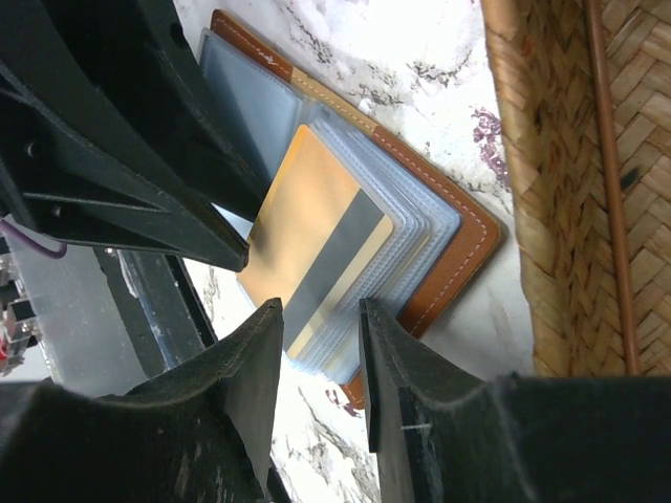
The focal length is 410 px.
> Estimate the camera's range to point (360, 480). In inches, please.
7.9 in
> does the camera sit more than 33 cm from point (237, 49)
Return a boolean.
false
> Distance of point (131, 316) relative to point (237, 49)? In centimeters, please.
27.0 cm
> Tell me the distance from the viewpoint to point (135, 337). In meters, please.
0.360 m
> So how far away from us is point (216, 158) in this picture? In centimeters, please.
17.3 cm
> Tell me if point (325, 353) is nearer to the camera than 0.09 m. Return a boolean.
false
